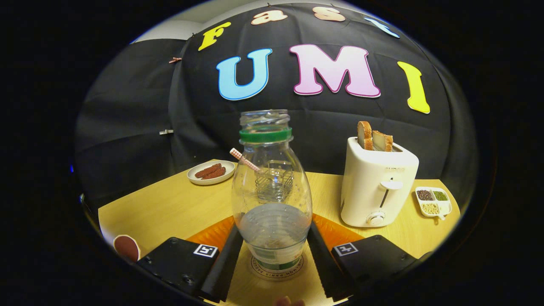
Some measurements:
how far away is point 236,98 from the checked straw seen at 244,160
641 mm.

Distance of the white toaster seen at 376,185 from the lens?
157 mm.

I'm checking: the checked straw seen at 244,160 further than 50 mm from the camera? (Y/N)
Y.

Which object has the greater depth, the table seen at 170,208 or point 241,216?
The table seen at 170,208.

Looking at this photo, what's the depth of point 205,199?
350 mm.

